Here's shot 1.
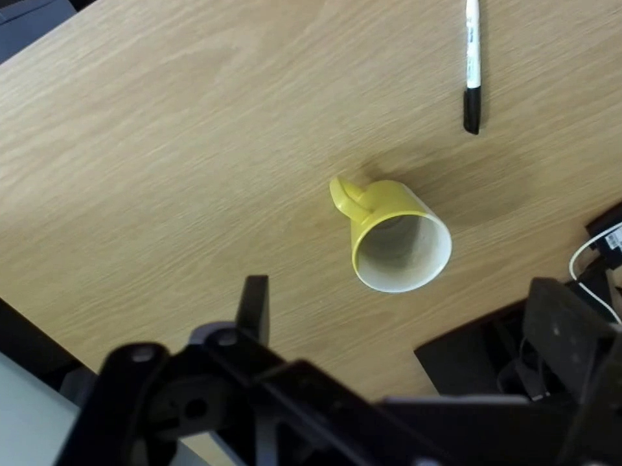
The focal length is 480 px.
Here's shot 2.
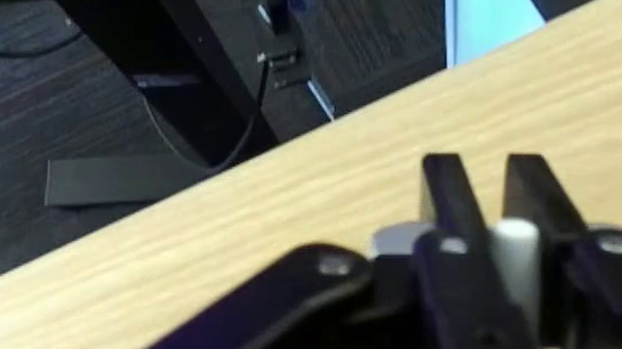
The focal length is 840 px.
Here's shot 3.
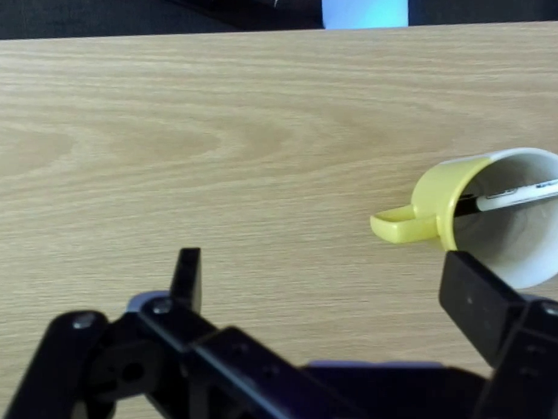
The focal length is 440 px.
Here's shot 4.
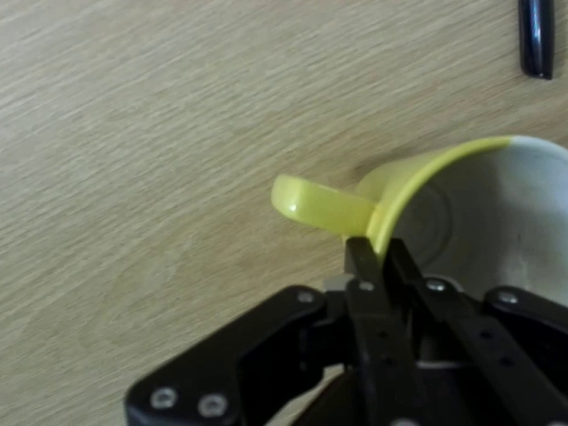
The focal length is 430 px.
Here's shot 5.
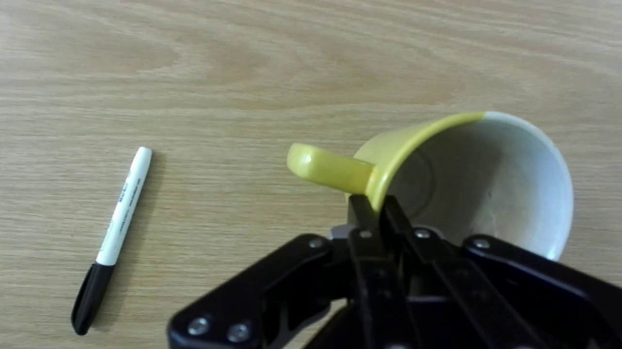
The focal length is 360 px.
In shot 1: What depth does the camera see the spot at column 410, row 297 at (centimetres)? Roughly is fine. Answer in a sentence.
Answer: From where the picture was taken, the spot at column 410, row 297 is about 64cm away.
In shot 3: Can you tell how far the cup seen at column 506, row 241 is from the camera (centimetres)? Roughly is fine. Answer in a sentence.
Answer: From the lens, the cup seen at column 506, row 241 is about 38cm away.
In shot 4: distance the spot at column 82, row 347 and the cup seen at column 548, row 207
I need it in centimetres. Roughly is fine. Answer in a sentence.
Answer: The segment joining the spot at column 82, row 347 and the cup seen at column 548, row 207 has a length of 26cm.
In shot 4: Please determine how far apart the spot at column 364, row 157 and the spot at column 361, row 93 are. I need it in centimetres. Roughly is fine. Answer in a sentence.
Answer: The segment joining the spot at column 364, row 157 and the spot at column 361, row 93 has a length of 4cm.
